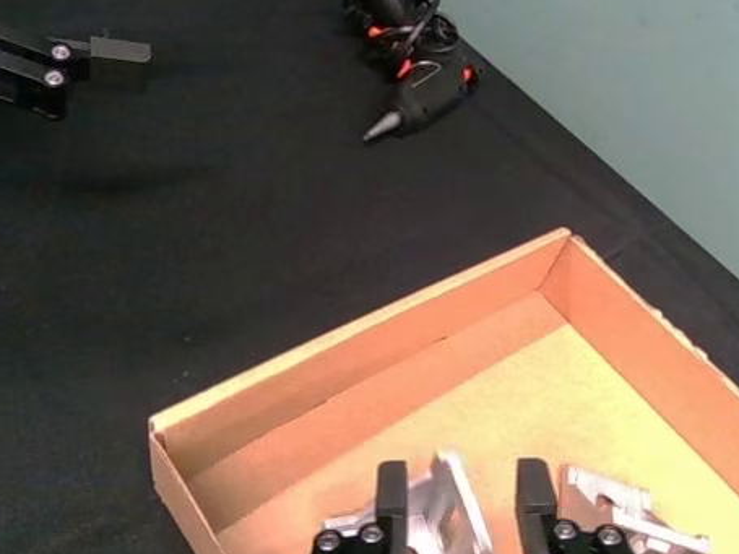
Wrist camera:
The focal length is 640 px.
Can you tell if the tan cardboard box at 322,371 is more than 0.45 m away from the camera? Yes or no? no
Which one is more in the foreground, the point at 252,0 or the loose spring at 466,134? loose spring not visible
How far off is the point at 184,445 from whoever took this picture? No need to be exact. 0.20 m
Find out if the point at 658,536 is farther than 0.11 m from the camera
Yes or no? yes
